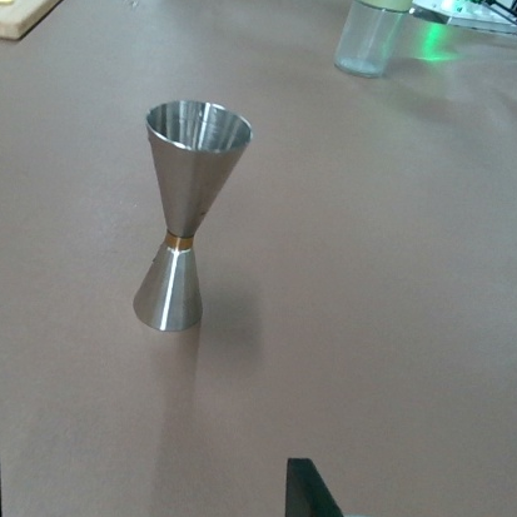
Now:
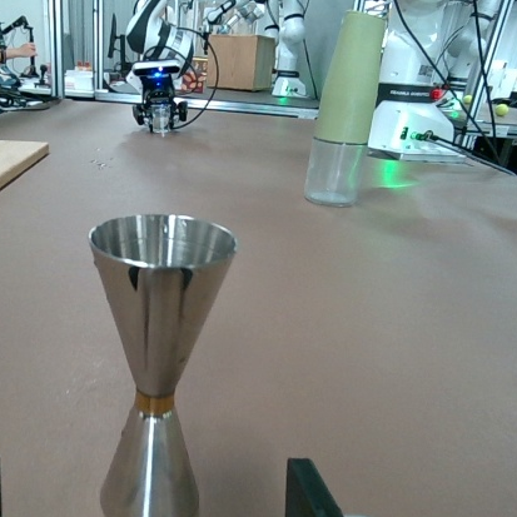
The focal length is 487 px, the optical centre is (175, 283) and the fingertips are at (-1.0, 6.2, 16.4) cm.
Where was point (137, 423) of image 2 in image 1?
[165, 254]
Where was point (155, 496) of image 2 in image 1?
[172, 305]
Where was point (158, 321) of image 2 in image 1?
[188, 186]
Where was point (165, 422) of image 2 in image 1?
[185, 256]
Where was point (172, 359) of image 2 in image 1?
[195, 212]
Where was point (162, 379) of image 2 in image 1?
[186, 226]
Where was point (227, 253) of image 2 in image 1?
[244, 140]
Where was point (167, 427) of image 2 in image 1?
[186, 259]
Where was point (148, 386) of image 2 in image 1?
[177, 229]
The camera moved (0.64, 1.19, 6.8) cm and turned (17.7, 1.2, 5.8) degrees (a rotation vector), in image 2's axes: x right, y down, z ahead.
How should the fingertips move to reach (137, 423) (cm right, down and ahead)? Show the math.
In image 1: (165, 254)
Lens distortion: small
Without the rotation = (165, 254) rotated by (-17.7, -1.2, -5.8) degrees = (159, 409)
Parallax in x = 159 - 137 = 22 px
Pixels from centre = 159 - 175 = -16 px
Depth = (focal length * move right - pixels from centre * move ahead) / parallax = (487 * 0.64 - (-16) * 6.8) / 22 = (311.68 - (-108.8)) / 22 = 420.48 / 22 = 19.1 cm
Right of the camera = (x - centre x) * depth / focal length = (137 - 175) * 19.1 / 487 = -1.5 cm
Down from the camera = (y - centre y) * depth / focal length = (423 - 283) * 19.1 / 487 = 5.5 cm
From the fingertips = (right, down, depth) - fingertips = (-1.5, 5.5, 19.1) - (-1.0, 6.2, 16.4) = (-0.5, -0.7, 2.7) cm
Is that point where the fingertips would close? no
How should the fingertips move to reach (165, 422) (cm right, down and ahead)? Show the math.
In image 1: (185, 256)
Lens distortion: small
Without the rotation = (185, 256) rotated by (-17.7, -1.2, -5.8) degrees = (180, 409)
Parallax in x = 180 - 165 = 15 px
Pixels from centre = 180 - 175 = 5 px
Depth = (focal length * move right - pixels from centre * move ahead) / parallax = (487 * 0.64 - 5 * 6.8) / 15 = (311.68 - 34) / 15 = 277.68 / 15 = 18.5 cm
Right of the camera = (x - centre x) * depth / focal length = (165 - 175) * 18.5 / 487 = -0.4 cm
Down from the camera = (y - centre y) * depth / focal length = (422 - 283) * 18.5 / 487 = 5.3 cm
From the fingertips = (right, down, depth) - fingertips = (-0.4, 5.3, 18.5) - (-1.0, 6.2, 16.4) = (0.6, -0.9, 2.1) cm
Is that point where the fingertips would close? no
